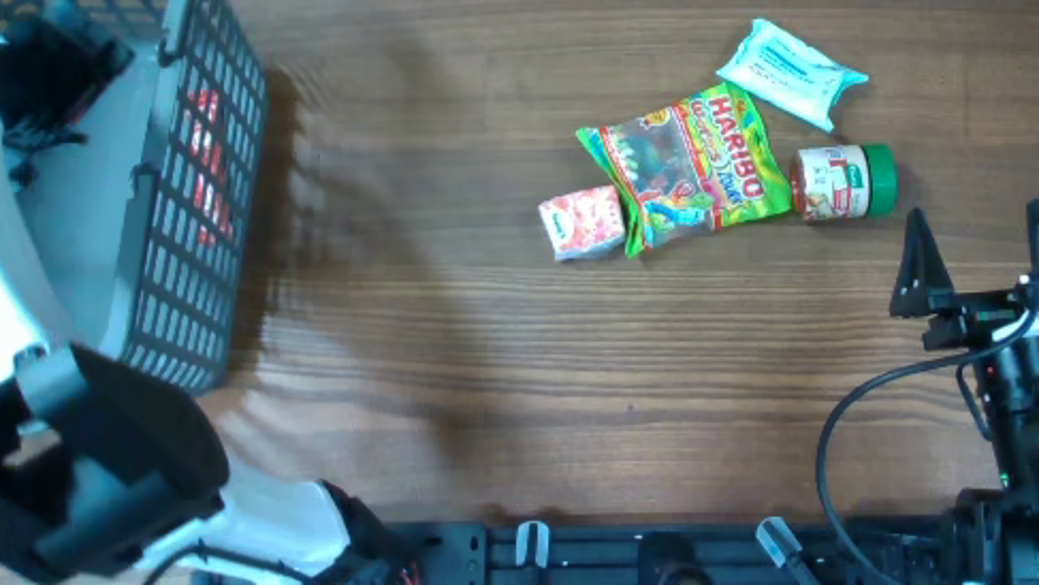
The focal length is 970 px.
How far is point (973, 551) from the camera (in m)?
0.659
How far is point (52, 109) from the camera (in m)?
0.653
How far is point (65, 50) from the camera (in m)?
0.668
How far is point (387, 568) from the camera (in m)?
0.736
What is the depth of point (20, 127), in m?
0.627
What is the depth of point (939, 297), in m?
0.672
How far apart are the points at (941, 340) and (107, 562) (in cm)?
53.5
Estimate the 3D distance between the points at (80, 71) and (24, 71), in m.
0.054
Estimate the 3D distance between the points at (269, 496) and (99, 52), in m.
0.337
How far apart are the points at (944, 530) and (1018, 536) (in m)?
0.100
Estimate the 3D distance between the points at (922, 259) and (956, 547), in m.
0.210
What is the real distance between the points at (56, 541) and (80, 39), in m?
0.384
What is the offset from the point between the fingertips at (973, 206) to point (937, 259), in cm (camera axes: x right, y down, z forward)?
-4.3, 3.8, -4.8
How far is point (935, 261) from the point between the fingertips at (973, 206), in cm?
7.7
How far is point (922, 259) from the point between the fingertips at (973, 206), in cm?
8.0
